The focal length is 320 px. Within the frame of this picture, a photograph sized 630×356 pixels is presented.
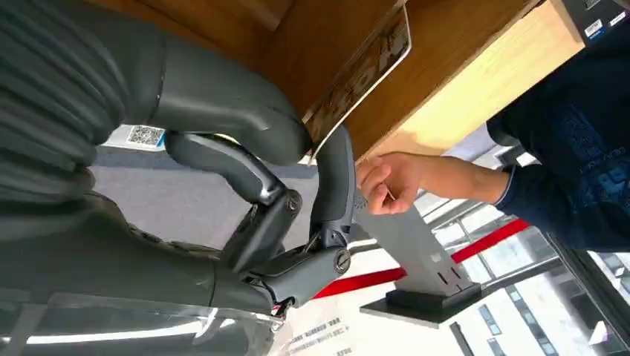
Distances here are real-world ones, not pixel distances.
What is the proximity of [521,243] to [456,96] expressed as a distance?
3423 mm

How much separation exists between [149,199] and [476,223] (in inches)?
154.34

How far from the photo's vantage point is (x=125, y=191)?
1.585m

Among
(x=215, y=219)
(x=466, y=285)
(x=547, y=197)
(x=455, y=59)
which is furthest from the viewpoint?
(x=215, y=219)

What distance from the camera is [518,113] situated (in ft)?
2.208

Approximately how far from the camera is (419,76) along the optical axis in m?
0.122

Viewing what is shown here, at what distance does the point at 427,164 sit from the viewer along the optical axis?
1.629 feet

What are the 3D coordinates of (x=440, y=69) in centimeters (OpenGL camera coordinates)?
(4.5, 4.0, -11.6)

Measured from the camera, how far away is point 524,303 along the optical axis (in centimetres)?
316.0

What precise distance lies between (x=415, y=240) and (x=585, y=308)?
2.827 m

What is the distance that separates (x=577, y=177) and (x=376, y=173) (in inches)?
15.82

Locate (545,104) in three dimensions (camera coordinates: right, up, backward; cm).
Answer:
(44.0, 14.5, -60.9)

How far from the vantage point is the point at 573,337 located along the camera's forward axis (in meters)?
2.903

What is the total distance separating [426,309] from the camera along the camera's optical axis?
1.004 metres

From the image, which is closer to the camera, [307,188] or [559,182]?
[559,182]

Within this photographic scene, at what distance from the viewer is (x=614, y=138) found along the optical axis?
0.516m

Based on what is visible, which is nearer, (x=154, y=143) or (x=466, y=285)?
(x=154, y=143)
